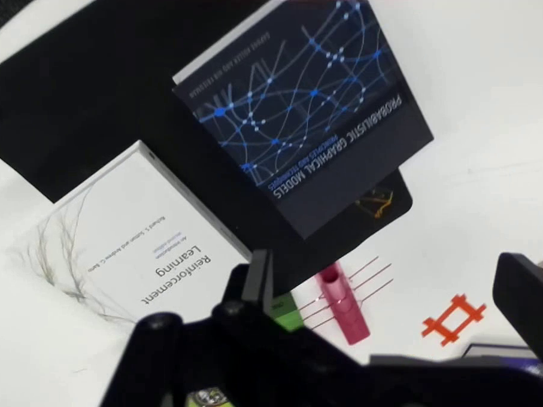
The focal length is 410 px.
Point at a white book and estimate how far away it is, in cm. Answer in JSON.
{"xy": [145, 239], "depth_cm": 46.7}
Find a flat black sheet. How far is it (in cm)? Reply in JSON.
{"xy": [92, 83], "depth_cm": 41.4}
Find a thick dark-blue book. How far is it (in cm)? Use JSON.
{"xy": [308, 114], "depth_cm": 44.4}
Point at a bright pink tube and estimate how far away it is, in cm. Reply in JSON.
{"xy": [343, 303], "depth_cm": 63.6}
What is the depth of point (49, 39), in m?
0.39
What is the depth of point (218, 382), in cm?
11.5
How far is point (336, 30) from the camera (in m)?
0.41
